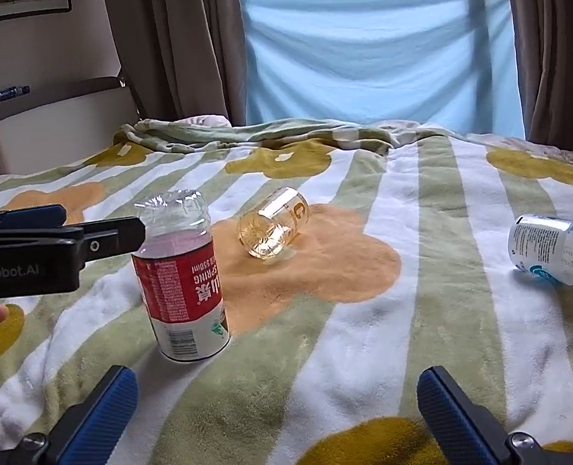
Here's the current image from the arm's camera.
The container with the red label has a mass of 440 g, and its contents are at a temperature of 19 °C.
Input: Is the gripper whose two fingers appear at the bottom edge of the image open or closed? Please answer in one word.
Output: Open
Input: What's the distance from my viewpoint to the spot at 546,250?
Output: Approx. 22.3 cm
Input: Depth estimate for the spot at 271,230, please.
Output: Approx. 35.0 cm
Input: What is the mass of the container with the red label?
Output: The container with the red label has a mass of 440 g.
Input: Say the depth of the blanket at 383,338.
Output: Approx. 21.1 cm
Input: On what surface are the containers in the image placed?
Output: The containers are placed on a bed covered with a striped, floral-patterned blanket.
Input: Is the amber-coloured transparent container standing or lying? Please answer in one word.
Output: Lying
